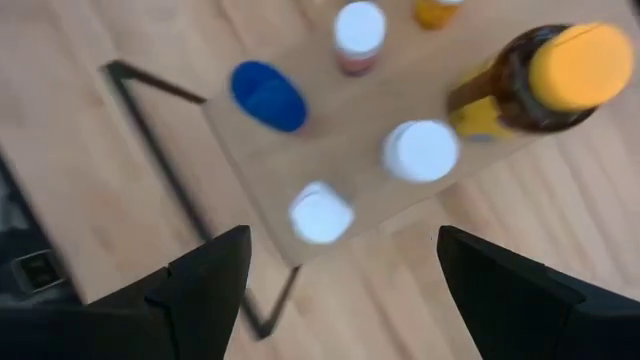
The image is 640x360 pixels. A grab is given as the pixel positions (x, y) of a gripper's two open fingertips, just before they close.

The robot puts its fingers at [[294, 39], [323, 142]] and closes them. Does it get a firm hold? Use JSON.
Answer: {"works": false, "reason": "slips"}

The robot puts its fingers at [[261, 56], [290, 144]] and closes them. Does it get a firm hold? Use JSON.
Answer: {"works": true}

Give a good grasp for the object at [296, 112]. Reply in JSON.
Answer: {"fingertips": [[252, 132], [295, 70]]}

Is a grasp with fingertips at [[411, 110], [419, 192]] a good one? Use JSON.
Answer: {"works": true}

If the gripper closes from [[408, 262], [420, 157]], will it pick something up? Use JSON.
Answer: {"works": false, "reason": "finger_hits_object"}

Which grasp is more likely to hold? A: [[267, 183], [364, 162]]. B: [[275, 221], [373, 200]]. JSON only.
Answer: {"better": "B", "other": "slips"}

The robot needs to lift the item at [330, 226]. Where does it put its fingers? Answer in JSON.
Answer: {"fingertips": [[285, 197], [361, 224]]}

